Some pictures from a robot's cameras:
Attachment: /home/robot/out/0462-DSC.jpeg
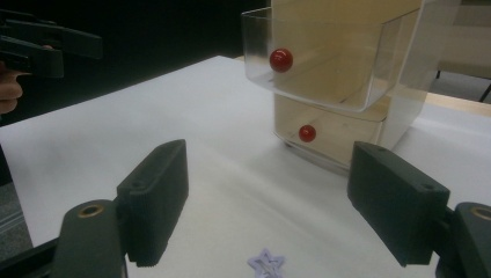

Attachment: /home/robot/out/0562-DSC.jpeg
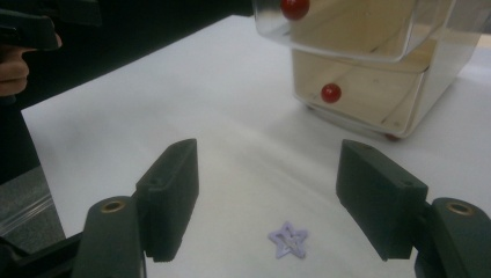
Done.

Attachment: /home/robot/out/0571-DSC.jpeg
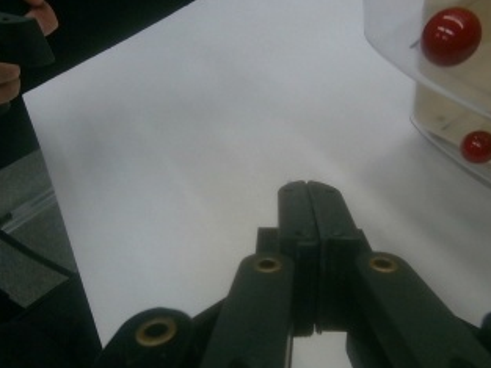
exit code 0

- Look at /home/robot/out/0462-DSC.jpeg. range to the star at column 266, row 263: 20 cm
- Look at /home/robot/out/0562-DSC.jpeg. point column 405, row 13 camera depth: 13 cm
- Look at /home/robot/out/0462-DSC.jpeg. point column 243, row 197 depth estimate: 27 cm
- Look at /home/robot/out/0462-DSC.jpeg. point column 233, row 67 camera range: 60 cm
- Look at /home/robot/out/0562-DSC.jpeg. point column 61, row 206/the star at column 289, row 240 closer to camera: the star at column 289, row 240
